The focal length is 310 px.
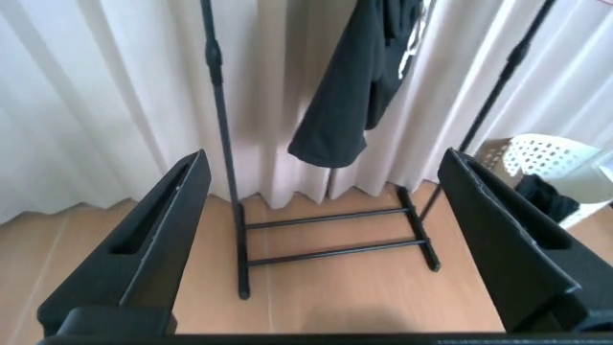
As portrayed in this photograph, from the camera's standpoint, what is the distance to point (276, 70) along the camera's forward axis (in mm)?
898

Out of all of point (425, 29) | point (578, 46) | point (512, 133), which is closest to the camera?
point (425, 29)

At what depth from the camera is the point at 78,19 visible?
745mm

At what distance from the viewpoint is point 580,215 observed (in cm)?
116.2

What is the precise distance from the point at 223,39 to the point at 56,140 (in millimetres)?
680

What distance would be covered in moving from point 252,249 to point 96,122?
28.03 inches

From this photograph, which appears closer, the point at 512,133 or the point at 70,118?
the point at 70,118

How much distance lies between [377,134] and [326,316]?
0.693m

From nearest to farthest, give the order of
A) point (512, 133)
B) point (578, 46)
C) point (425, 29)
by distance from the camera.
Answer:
1. point (425, 29)
2. point (578, 46)
3. point (512, 133)

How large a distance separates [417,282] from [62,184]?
55.73 inches

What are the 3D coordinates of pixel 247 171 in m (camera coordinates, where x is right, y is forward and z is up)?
(-0.232, 1.278, 0.009)

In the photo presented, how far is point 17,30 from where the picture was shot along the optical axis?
2.456 ft

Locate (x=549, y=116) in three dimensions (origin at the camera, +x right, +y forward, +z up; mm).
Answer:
(997, 1263, 231)

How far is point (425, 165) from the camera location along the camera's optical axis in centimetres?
132.0

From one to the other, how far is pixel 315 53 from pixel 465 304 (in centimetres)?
105.0

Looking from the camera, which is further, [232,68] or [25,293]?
[25,293]

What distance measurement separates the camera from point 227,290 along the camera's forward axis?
1151 millimetres

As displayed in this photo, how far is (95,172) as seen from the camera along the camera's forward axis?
45.89 inches

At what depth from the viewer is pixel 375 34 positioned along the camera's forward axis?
0.482m

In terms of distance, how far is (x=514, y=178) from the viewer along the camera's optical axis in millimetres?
1175

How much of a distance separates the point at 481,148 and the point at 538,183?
29.8 cm

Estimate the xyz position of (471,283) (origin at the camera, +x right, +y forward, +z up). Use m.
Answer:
(0.657, 1.222, -0.433)

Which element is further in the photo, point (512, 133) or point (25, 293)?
point (512, 133)
